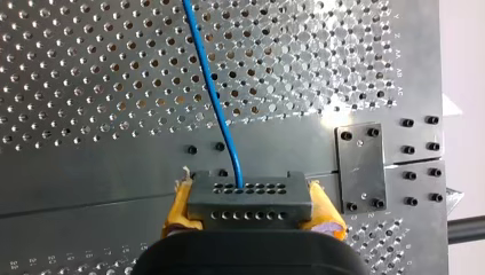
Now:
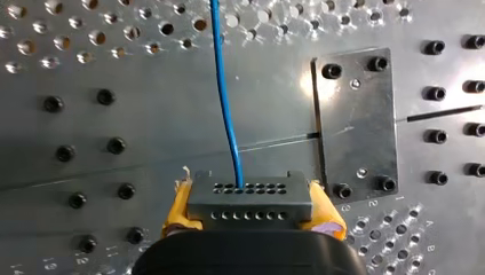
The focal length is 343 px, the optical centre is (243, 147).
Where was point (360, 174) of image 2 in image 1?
[363, 197]
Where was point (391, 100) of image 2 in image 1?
[382, 153]
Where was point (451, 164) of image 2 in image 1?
[420, 193]
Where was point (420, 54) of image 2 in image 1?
[399, 126]
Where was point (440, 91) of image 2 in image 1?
[412, 148]
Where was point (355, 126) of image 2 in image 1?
[360, 167]
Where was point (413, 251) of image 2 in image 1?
[396, 247]
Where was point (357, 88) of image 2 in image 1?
[361, 146]
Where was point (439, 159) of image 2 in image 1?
[412, 190]
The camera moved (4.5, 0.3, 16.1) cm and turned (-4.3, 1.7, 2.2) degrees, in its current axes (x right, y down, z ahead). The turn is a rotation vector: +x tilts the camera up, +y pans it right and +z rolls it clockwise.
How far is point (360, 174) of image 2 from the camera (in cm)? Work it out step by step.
In image 1: (363, 197)
Lens distortion: small
Without the rotation = (363, 197) rotated by (4.3, -1.7, -2.2) degrees = (352, 166)
Parallax in x = 352 - 360 = -8 px, too small to triangulate
Depth by eye ≈ 23.4 cm
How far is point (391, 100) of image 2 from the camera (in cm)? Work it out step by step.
In image 1: (382, 153)
Lens distortion: small
Without the rotation = (382, 153) rotated by (4.3, -1.7, -2.2) degrees = (370, 122)
Parallax in y = 122 - 100 = 22 px
Pixels from centre = 122 - 147 = -25 px
Depth = (focal length * move down - pixels from centre * move ahead) / parallax = (343 * 0.3 - (-25) * 16.1) / 22 = (102.9 - (-402.5)) / 22 = 505.4 / 22 = 23.0 cm
